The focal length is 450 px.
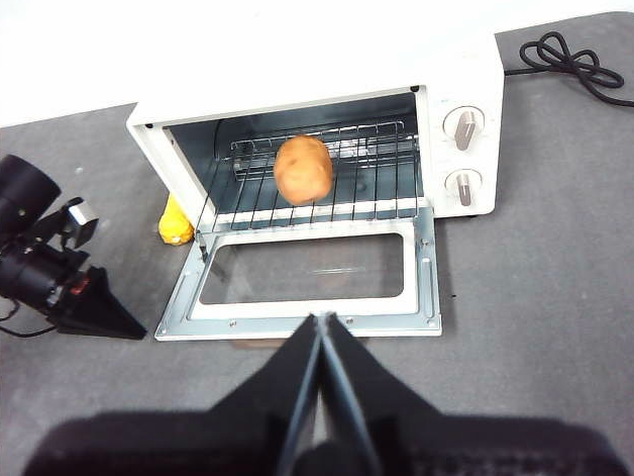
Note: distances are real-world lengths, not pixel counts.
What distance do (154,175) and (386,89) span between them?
45.5 cm

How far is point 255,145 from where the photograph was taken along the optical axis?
64.0 centimetres

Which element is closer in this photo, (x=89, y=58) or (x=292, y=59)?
(x=292, y=59)

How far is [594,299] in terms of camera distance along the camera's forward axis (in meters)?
0.442

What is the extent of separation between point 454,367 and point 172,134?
14.29 inches

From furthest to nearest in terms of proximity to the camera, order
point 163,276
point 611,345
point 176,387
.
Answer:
point 163,276, point 176,387, point 611,345

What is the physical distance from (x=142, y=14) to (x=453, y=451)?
866mm

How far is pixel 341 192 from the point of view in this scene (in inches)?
21.47

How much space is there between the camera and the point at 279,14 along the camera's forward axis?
536mm

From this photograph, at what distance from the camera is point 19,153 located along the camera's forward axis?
862 millimetres

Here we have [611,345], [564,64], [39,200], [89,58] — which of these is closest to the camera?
[611,345]

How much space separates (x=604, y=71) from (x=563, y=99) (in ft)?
0.230

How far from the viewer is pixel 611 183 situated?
526 mm

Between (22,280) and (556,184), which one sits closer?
(22,280)

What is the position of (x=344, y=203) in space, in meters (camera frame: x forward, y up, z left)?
(0.518, 0.039, -0.032)

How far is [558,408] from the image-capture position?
38.6cm

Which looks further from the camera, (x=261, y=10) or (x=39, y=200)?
(x=261, y=10)

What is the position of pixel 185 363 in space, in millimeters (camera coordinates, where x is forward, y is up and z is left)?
(497, -135, 142)

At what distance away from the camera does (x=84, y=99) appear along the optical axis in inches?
35.09

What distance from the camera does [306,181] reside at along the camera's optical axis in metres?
0.486

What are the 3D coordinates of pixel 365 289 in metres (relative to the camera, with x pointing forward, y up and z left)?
(0.507, -0.058, -0.055)

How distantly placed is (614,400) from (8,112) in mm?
1088

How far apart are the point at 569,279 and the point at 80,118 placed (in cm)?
88.5
